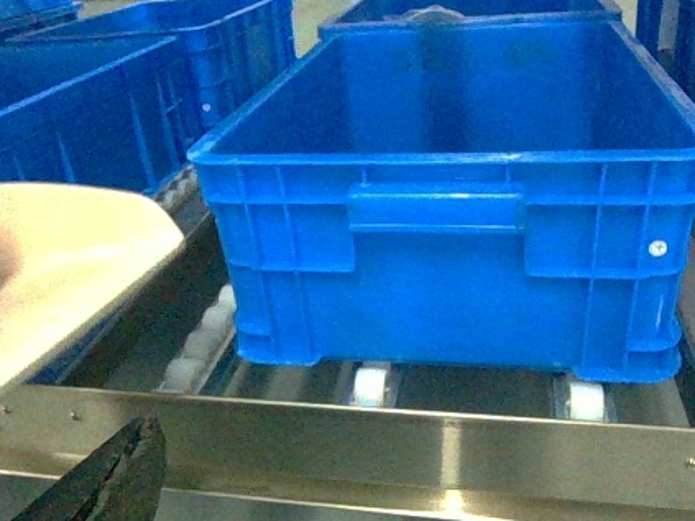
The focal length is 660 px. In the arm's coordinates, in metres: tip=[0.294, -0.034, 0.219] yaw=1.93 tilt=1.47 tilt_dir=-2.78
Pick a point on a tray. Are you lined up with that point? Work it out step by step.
Tray: at (13, 293)
Going straight down, the gripper lands: below the picture
Offset right in the picture ≈ -0.218 m
Offset up in the picture ≈ 0.206 m
Picture right, in the arm's axes = (cos(yaw), sin(yaw)) = (cos(1.93), sin(1.93)) = (-0.352, 0.936)
Picture up, in the arm's axes = (-sin(yaw), cos(yaw)) = (-0.936, -0.352)
Move = offset right · picture right + offset up · picture up = -0.218 · (-0.352, 0.936) + 0.206 · (-0.936, -0.352) = (-0.116, -0.277) m
Target = tip + move = (0.294, -0.034) + (-0.116, -0.277) = (0.178, -0.311) m
Distance to move = √((-0.116)² + (-0.277)²) = 0.300 m
Lined up (within 0.02 m)? 0.300 ≥ 0.02, so no
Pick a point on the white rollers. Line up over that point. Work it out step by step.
White rollers: at (368, 385)
Going straight down, the gripper lands: below the picture
Offset right in the picture ≈ -0.038 m
Offset up in the picture ≈ 0.258 m
Picture right, in the arm's axes = (cos(yaw), sin(yaw)) = (cos(1.93), sin(1.93)) = (-0.352, 0.936)
Picture up, in the arm's axes = (-sin(yaw), cos(yaw)) = (-0.936, -0.352)
Move = offset right · picture right + offset up · picture up = -0.038 · (-0.352, 0.936) + 0.258 · (-0.936, -0.352) = (-0.228, -0.126) m
Target = tip + move = (0.294, -0.034) + (-0.228, -0.126) = (0.066, -0.160) m
Distance to move = √((-0.228)² + (-0.126)²) = 0.260 m
Lined up before the move (within 0.02 m)? 0.260 ≥ 0.02, so no
